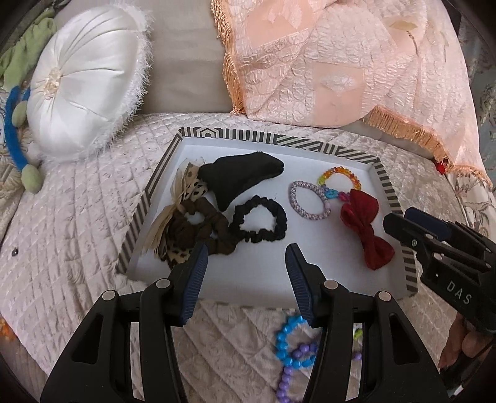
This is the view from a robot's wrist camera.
Prompt: Would a ruler show the black scrunchie at (271, 205) as wider than 42 mm?
Response: yes

Prompt: Give an estimate of the distance between the striped tray at (328, 244) and the round white cushion at (111, 69).
Response: The distance is about 404 mm.

Prompt: What's the straight distance from the black scrunchie at (271, 205) over to the red bow at (357, 214)?
Response: Approximately 100 mm.

Prompt: Camera distance of the round white cushion?
Response: Estimated at 192 mm.

